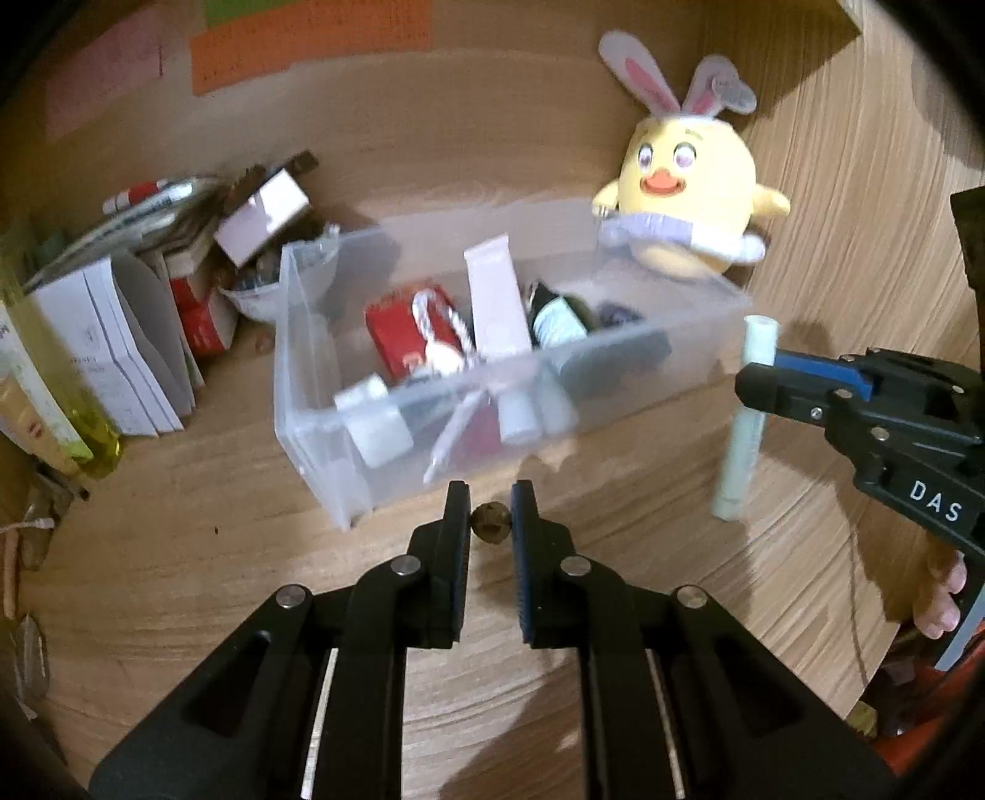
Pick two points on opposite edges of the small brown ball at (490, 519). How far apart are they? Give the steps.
True size ~ 1.5 cm
Opposite edges: (485, 503), (499, 545)
Size in pixels = sqrt((499 - 485)**2 + (545 - 503)**2) = 44 px
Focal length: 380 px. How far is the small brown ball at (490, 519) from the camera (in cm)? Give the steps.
Distance = focal length * true size / size in pixels = 380 * 1.5 / 44 = 13.0 cm
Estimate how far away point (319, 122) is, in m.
0.230
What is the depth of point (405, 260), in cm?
24.8
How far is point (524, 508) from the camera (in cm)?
10.4
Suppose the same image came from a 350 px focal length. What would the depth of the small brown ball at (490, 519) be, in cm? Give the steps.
Distance = focal length * true size / size in pixels = 350 * 1.5 / 44 = 11.9 cm
